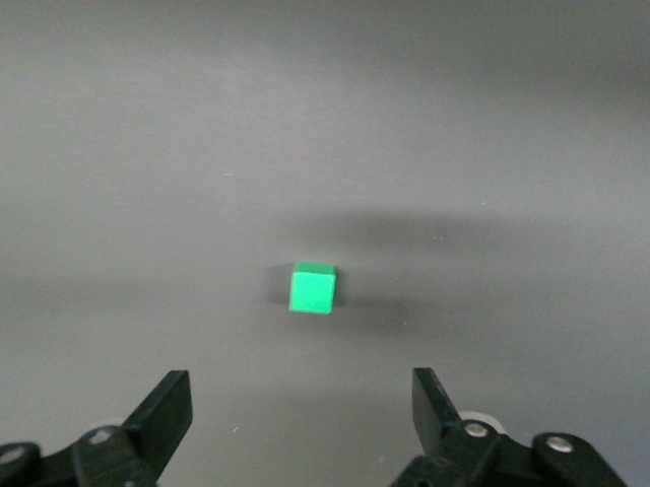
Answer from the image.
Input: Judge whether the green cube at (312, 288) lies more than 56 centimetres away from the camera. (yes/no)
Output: No
